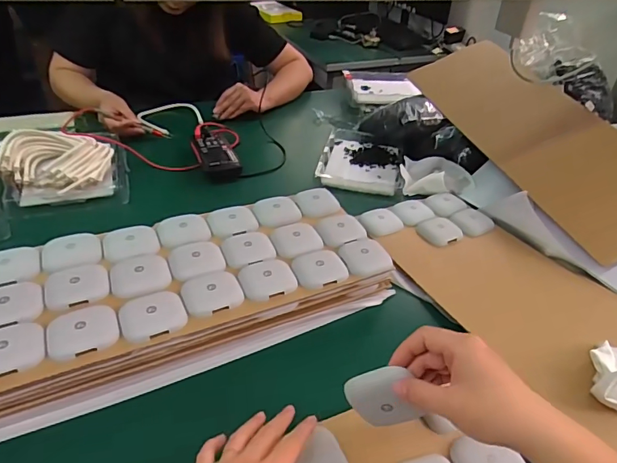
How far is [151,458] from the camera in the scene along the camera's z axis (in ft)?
2.10

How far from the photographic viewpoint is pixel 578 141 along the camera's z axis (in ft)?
2.41

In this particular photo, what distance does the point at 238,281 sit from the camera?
1.871ft

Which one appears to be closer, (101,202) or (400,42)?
(101,202)

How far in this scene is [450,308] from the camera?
0.60 metres

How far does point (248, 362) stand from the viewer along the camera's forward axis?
65.5 centimetres

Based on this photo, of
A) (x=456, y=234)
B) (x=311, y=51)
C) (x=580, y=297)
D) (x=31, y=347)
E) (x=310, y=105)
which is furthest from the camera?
(x=311, y=51)

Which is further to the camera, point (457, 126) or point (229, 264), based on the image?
point (457, 126)

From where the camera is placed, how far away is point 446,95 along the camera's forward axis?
950mm

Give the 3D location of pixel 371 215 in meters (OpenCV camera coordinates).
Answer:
(0.109, -0.028, 0.777)

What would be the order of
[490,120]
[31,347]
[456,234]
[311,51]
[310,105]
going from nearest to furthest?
1. [31,347]
2. [456,234]
3. [490,120]
4. [310,105]
5. [311,51]

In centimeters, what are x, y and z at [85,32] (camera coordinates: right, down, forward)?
(-49.6, -44.6, 106.8)

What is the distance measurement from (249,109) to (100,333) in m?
0.69

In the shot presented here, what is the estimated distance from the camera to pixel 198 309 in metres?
0.54

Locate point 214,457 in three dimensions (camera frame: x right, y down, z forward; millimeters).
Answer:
(-78, 191, 394)

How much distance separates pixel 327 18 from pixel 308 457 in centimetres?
181.6

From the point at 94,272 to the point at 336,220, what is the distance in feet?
1.06

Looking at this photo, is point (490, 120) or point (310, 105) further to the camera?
point (310, 105)

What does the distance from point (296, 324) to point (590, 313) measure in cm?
38.1

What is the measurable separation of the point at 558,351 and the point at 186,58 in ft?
3.40

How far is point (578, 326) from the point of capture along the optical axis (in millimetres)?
545

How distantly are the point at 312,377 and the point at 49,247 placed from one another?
1.257ft

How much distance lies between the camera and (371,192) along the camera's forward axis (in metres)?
0.86
